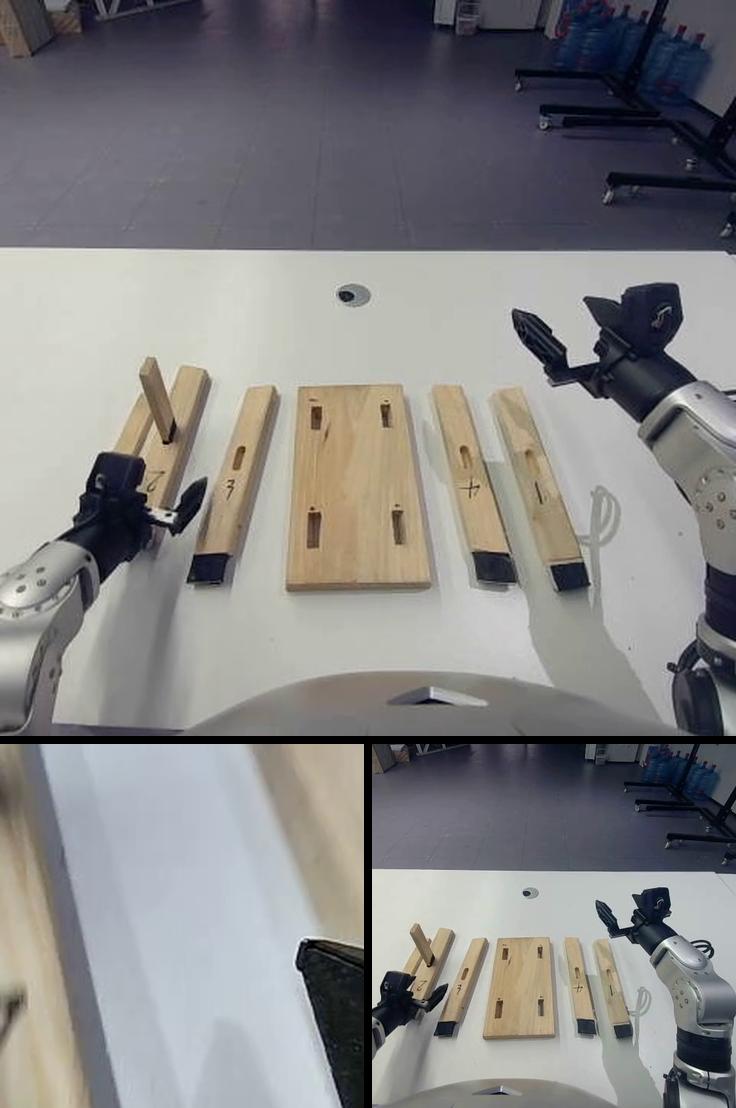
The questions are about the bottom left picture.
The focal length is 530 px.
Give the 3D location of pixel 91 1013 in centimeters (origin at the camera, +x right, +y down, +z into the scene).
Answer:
(-1.9, 1.8, 11.0)

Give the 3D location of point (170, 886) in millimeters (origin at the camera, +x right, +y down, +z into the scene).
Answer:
(-3, -9, 126)

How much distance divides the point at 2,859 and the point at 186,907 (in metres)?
0.043

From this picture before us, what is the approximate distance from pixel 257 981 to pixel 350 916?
23 millimetres

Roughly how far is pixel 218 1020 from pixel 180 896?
2.9 cm

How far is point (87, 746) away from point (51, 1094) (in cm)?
9.6

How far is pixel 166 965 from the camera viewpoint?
4.60 inches

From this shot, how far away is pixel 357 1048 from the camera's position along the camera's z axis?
0.085 meters

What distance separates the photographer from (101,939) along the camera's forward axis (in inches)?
4.61

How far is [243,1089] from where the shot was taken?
108 mm

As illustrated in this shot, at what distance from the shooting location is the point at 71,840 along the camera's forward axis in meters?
0.127

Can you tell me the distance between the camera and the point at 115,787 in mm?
137

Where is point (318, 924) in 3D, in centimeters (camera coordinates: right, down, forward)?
(3.0, 0.0, 12.8)

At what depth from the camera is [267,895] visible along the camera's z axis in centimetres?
12.9

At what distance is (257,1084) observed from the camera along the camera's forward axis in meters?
0.109

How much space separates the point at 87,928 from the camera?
0.386ft

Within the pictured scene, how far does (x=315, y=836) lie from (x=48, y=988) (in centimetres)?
6.7

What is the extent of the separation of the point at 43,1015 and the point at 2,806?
0.155ft
